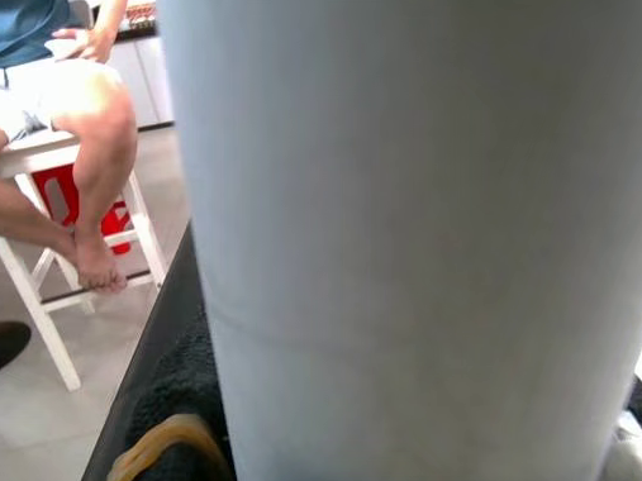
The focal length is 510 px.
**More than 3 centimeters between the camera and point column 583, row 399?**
yep

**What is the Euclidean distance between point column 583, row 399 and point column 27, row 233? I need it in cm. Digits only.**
118.2

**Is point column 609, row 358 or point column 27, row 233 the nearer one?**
point column 609, row 358

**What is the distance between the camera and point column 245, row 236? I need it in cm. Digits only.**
5.7

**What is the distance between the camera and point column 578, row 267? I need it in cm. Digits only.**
5.2

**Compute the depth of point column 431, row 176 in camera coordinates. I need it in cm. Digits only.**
4.8

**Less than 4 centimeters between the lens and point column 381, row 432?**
nope

